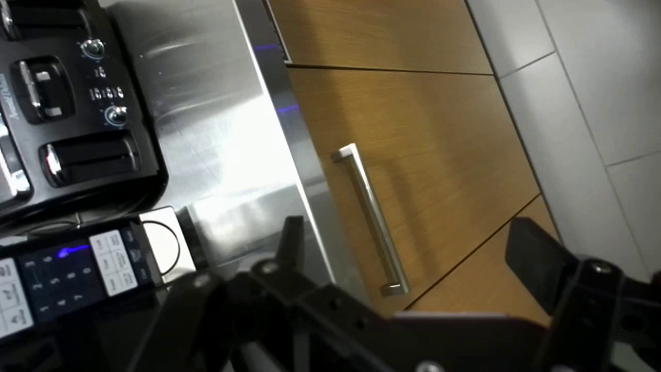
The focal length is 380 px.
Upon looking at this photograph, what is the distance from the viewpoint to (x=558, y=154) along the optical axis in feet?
3.499

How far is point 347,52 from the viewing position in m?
0.524

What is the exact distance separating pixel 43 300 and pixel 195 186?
19.0 centimetres

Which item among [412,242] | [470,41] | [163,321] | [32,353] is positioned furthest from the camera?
[470,41]

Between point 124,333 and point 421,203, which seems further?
point 421,203

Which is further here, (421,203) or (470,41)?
(470,41)

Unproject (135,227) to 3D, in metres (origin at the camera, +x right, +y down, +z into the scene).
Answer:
(-0.234, 0.047, 0.447)

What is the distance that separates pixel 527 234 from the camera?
0.145m

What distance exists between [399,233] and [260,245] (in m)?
0.175

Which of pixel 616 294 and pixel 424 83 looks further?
pixel 424 83

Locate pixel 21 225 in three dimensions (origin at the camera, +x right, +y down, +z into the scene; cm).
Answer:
(-36.4, 4.4, 44.2)

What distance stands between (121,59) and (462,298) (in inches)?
22.54

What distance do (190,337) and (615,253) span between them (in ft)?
4.132

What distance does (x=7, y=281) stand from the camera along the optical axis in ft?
1.163

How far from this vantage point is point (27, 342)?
34.7 centimetres

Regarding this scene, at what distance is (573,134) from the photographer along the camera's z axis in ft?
3.396

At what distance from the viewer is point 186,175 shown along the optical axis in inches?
19.22

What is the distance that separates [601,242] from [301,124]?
1055 millimetres

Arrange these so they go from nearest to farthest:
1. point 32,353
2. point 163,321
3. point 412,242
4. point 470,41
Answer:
point 163,321
point 32,353
point 412,242
point 470,41

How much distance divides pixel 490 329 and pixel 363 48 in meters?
0.525

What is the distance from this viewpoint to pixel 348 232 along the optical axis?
1.335ft

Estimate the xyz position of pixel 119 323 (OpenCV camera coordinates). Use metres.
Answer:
(-0.227, 0.144, 0.401)

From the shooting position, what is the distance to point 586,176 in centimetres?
104.3
